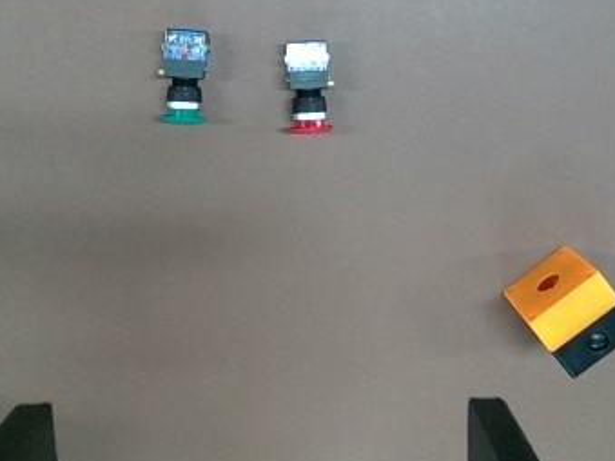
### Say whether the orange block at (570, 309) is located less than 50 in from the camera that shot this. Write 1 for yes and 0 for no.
1

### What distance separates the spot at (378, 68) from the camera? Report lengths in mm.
602 mm.

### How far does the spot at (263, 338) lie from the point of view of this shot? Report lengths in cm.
67 cm.

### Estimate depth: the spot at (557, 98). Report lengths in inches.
24 in.

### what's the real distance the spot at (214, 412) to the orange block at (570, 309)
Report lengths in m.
0.34 m.

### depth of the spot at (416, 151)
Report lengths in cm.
62 cm.

